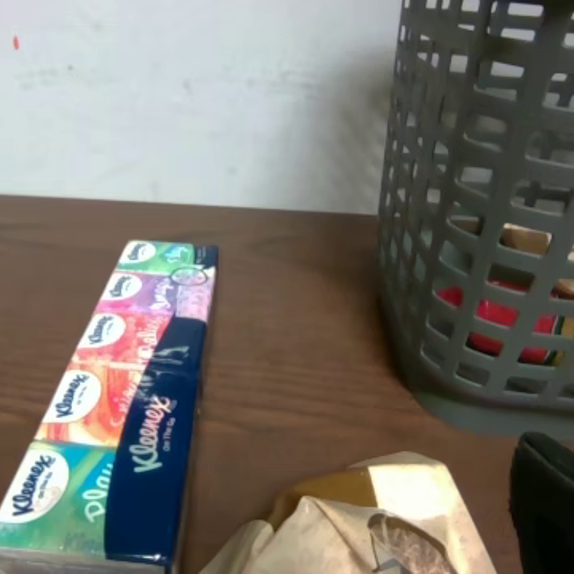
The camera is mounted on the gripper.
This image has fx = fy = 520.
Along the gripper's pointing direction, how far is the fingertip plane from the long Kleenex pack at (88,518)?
Approx. 2.9in.

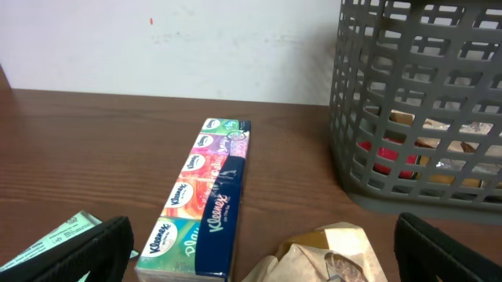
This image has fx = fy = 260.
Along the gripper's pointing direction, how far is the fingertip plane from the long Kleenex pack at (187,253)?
Approx. 3.0in.

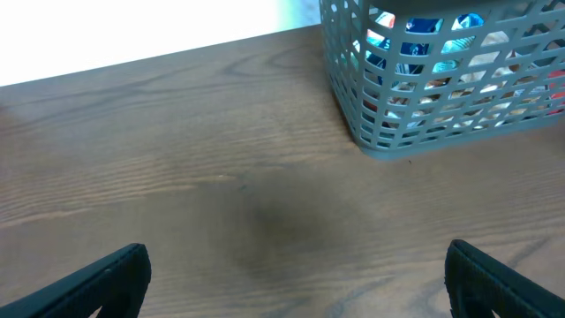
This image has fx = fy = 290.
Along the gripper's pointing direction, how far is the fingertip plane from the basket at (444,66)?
Approx. 8.3in.

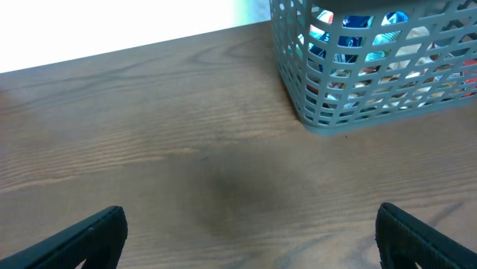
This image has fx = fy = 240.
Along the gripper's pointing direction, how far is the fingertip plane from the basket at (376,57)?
Approx. 8.3in.

